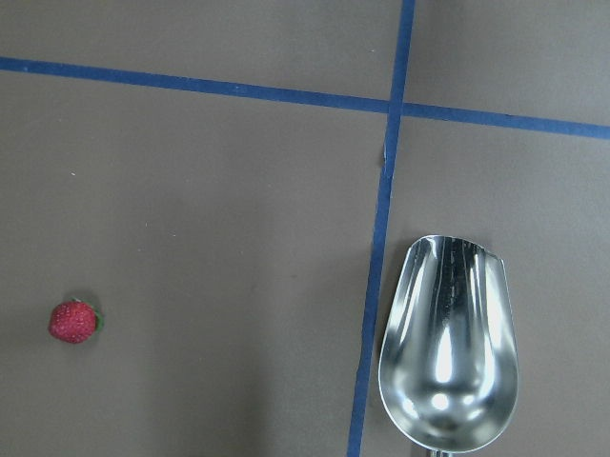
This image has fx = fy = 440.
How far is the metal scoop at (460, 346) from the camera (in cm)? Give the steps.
Physical size ≈ 9.7 cm
Opposite edges: (381, 346), (516, 346)
Size in pixels = 516 - 381 = 135 px
Distance = focal length · physical size / size in pixels = 440 · 9.7 / 135 = 31.6 cm
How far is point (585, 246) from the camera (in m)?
0.336
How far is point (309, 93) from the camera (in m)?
0.335
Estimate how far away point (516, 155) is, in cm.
33.6
